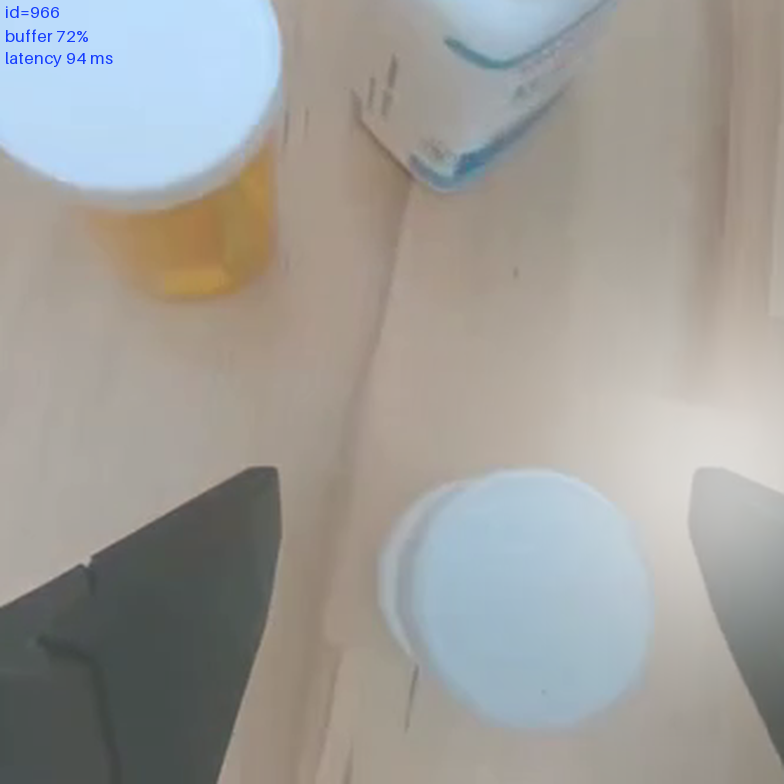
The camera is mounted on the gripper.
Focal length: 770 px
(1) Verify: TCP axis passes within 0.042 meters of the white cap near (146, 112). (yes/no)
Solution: No
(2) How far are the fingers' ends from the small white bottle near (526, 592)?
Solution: ~0.015 meters
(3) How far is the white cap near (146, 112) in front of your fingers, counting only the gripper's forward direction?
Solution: ~0.017 meters
